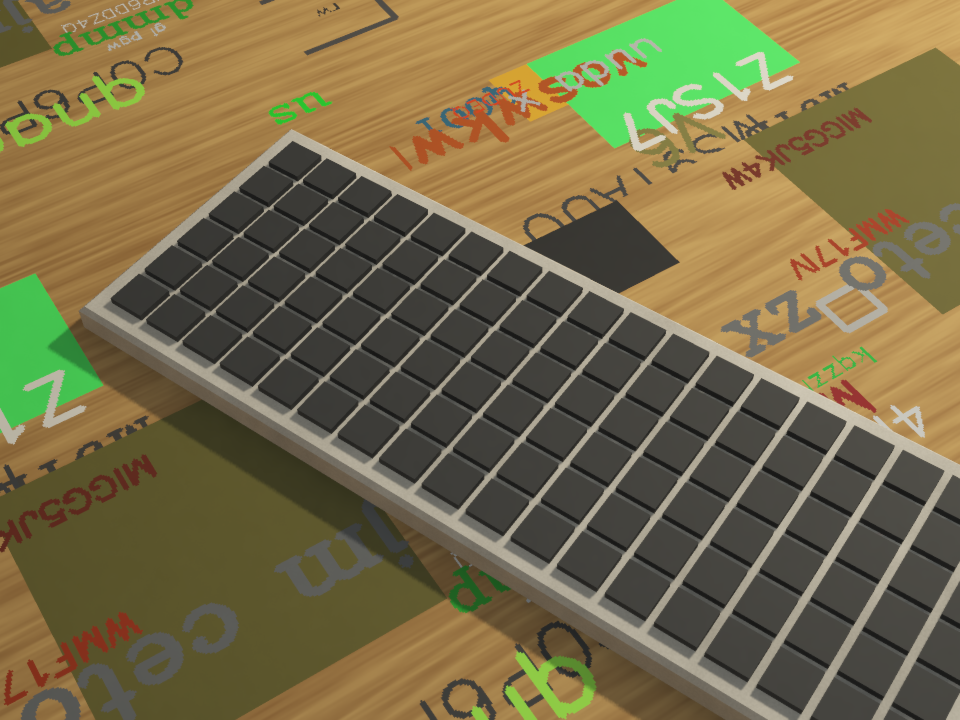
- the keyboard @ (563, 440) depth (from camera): 500 mm
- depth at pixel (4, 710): 452 mm
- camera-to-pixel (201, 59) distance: 661 mm
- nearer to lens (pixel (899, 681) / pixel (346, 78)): pixel (899, 681)
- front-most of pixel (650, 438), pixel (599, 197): pixel (650, 438)
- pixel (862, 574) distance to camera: 467 mm
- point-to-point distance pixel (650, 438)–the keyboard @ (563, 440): 32 mm
